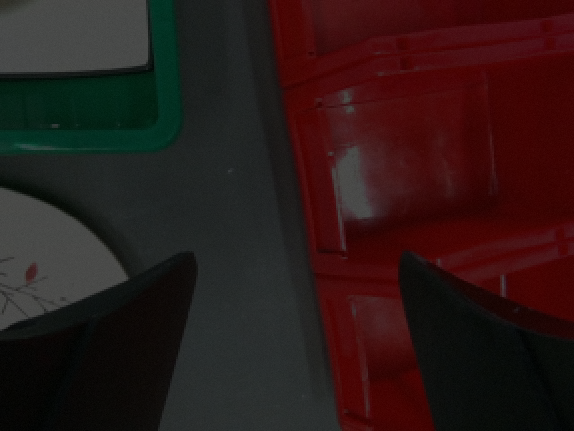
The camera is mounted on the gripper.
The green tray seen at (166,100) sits 10.6 cm from the gripper's fingertips.
